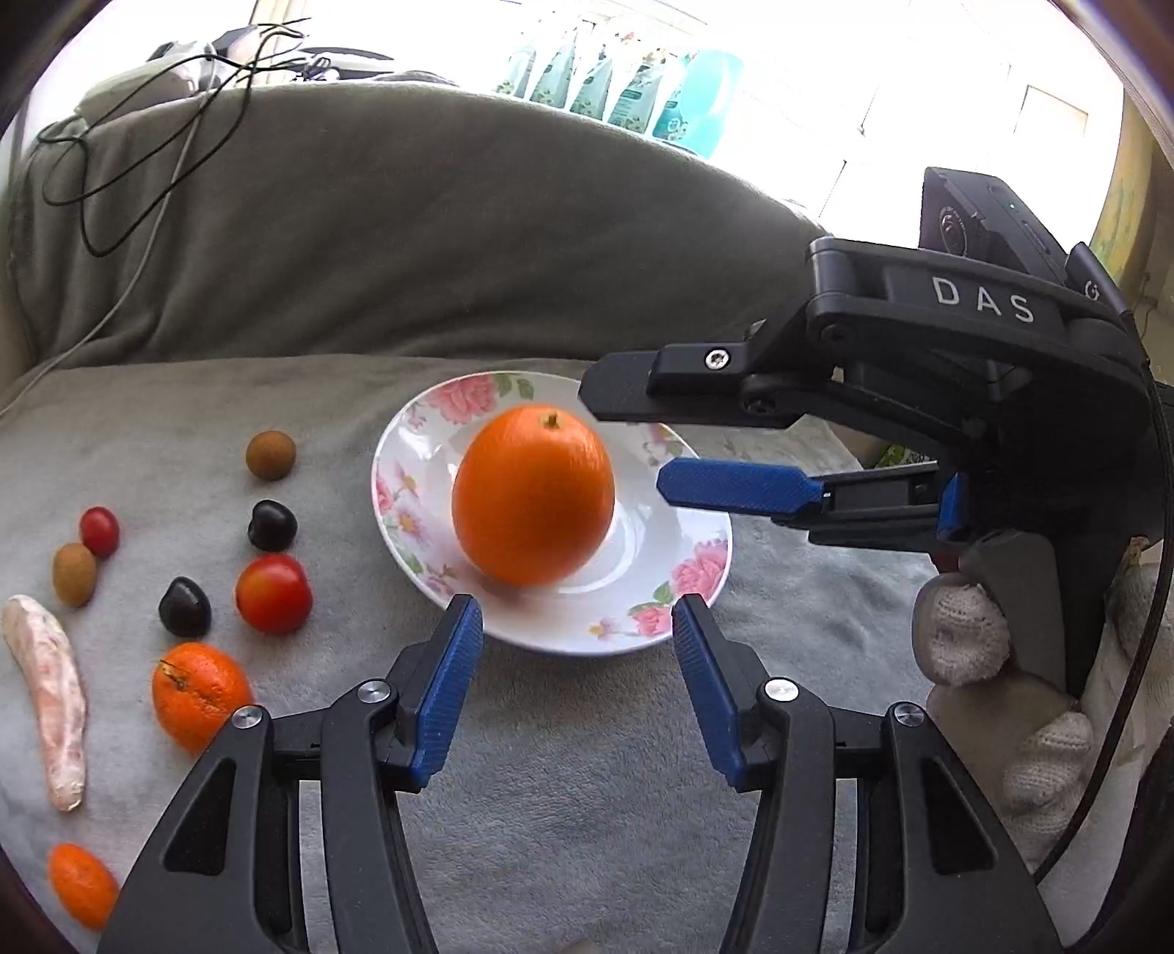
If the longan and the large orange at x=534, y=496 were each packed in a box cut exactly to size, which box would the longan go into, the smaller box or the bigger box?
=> the smaller box
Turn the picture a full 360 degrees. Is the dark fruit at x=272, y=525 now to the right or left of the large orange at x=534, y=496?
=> left
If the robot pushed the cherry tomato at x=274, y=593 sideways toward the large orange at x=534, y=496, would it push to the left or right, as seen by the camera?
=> right
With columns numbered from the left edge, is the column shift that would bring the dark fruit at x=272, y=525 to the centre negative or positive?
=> positive
